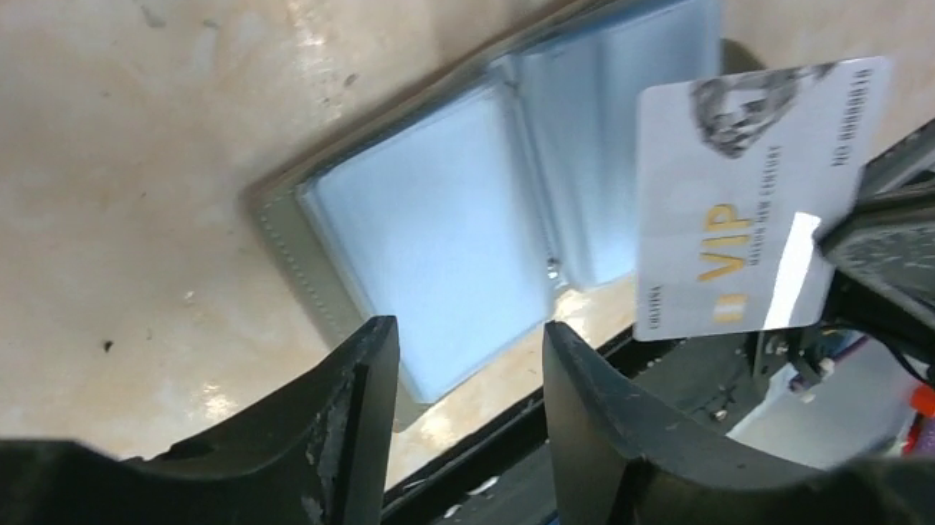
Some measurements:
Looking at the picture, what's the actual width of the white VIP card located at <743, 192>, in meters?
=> about 0.055m
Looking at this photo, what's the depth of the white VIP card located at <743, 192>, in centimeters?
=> about 15.3cm
